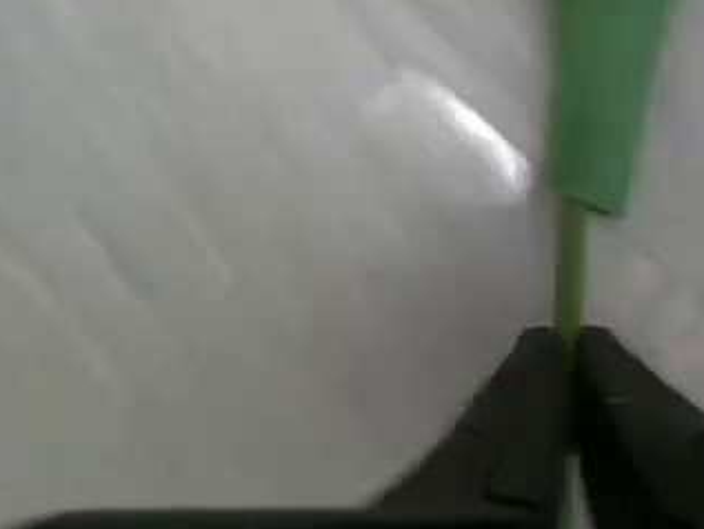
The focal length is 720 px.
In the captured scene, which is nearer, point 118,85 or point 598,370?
point 598,370

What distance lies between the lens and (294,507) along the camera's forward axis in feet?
0.361

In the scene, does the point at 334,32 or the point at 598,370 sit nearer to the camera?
the point at 598,370

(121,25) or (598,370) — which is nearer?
(598,370)

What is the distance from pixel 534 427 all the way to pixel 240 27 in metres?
0.075

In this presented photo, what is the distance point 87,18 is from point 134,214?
3.0cm

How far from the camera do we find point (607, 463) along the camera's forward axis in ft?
0.250

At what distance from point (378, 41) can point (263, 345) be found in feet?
0.160

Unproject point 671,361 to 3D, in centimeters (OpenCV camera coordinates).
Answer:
(4.8, 1.5, 10.2)

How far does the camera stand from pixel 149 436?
0.114 meters

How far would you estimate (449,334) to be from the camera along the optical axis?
0.107 metres

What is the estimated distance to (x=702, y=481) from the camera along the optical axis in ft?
0.190

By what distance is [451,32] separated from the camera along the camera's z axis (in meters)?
0.108

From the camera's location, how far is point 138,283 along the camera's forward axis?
0.114 meters

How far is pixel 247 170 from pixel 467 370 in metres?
0.044

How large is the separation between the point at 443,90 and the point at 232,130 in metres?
0.032

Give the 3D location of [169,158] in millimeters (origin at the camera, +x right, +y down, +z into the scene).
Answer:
(-26, -16, 114)

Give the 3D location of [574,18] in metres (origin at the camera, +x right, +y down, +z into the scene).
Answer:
(0.034, -0.037, 0.104)

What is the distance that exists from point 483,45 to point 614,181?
29 millimetres

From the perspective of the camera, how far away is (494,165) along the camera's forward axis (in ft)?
0.350

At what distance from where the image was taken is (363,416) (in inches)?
4.30
